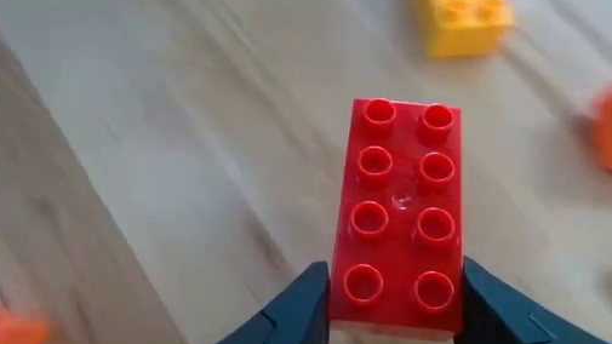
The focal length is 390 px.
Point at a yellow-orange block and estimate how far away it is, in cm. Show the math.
Pixel: (465, 17)
Endpoints: (421, 24), (513, 24)
Size in the image = 513 − 421 = 92 px
True size ≈ 4.0 cm
Depth = focal length × true size / size in the image = 390 × 4.0 / 92 = 17.0 cm
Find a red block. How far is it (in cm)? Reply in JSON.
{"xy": [395, 292], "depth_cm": 8.7}
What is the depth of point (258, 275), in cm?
14.4
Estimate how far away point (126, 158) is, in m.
0.153
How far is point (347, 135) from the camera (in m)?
0.165
